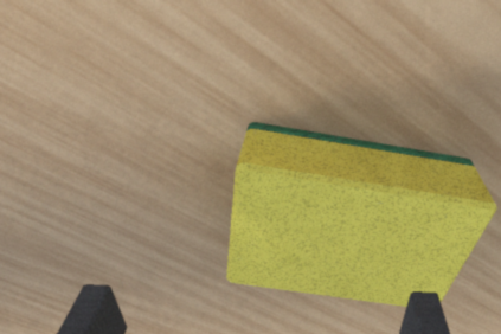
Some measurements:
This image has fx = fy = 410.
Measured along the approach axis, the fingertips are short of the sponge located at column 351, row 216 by 59 mm.
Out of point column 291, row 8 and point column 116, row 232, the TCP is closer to point column 291, row 8.
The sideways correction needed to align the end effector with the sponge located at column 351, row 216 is 31 mm right.
